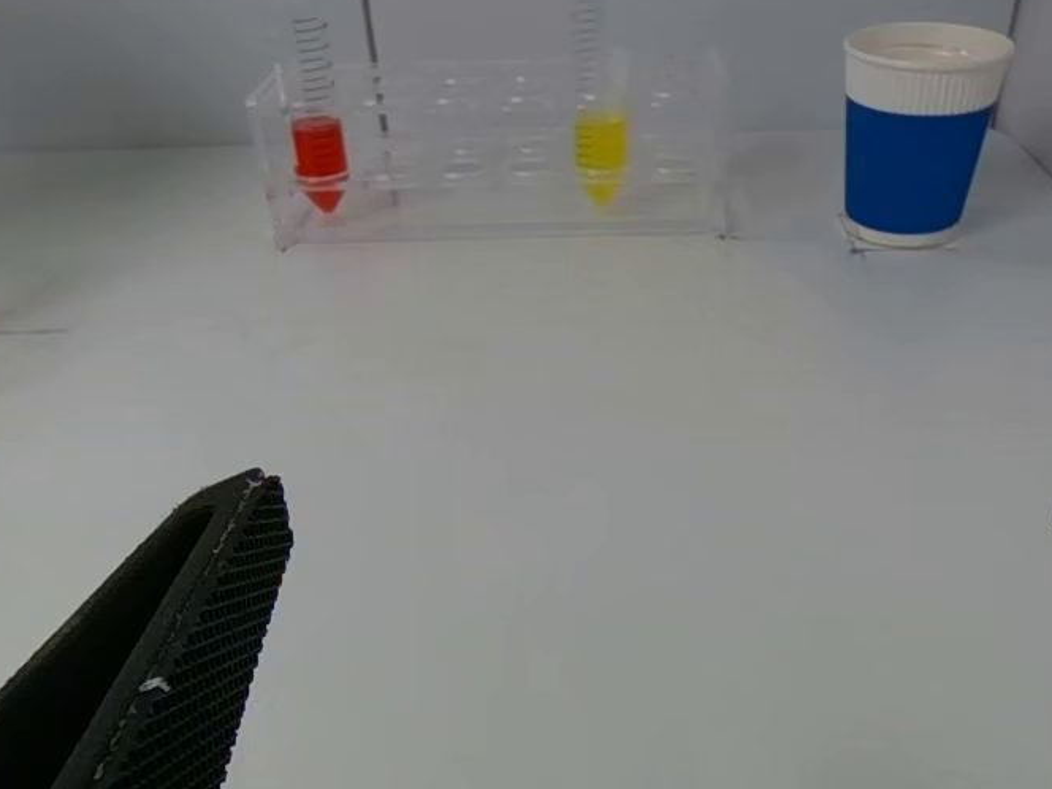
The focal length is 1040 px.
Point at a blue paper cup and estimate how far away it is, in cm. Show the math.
Position in the image: (886, 203)
Edges: (928, 22), (928, 244)
Apparent size = 244 - 22 = 222 px
True size ≈ 11.1 cm
Depth = focal length · true size / apparent size = 1040 · 11.1 / 222 = 52.0 cm
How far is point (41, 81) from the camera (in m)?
0.66
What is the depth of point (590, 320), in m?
0.47
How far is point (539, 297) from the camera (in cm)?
49.2
